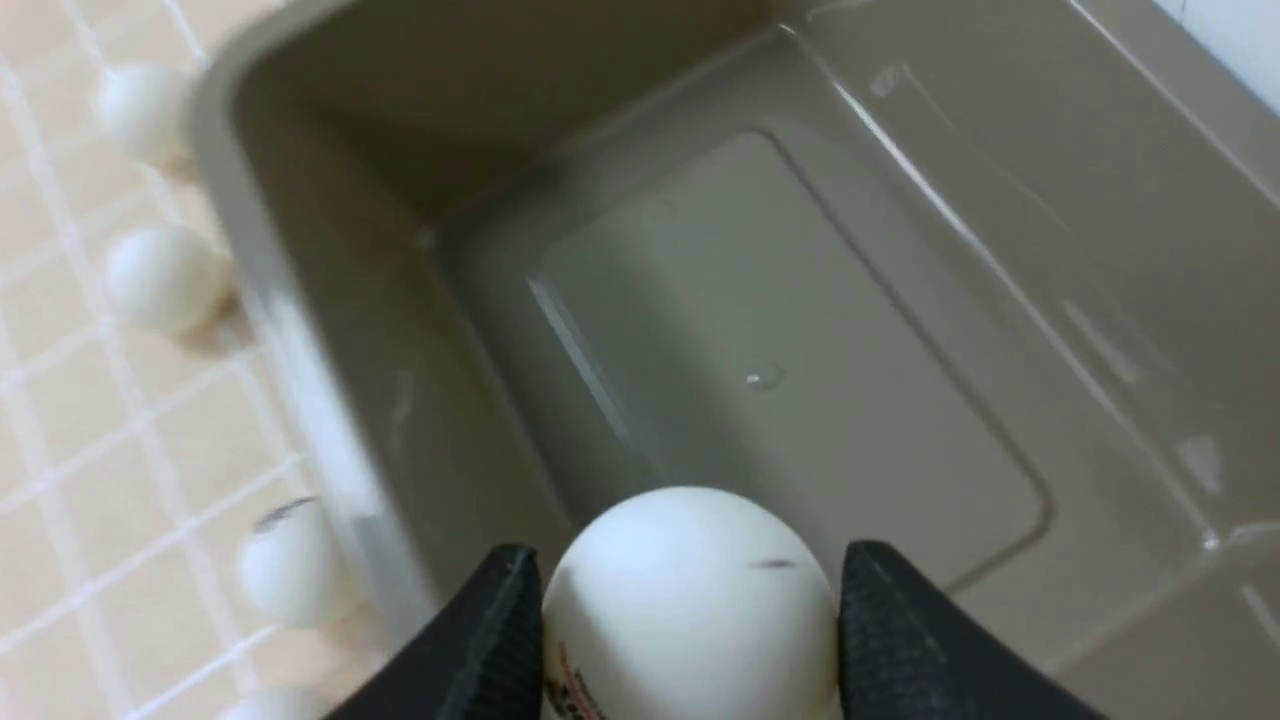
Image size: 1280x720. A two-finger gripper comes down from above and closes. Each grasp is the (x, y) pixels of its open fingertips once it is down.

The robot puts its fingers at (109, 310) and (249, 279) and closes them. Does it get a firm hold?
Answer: Yes

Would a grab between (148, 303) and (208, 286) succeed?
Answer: No

